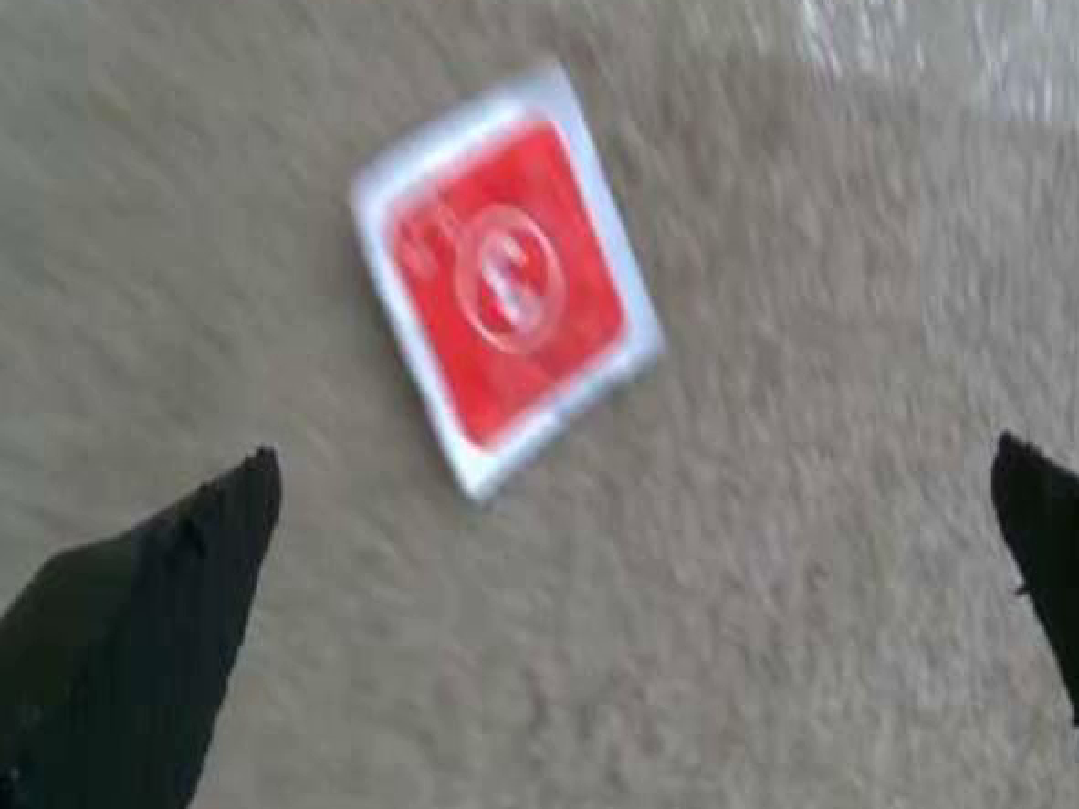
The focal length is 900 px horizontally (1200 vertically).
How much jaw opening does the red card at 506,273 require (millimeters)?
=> 44mm
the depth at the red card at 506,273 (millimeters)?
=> 200mm
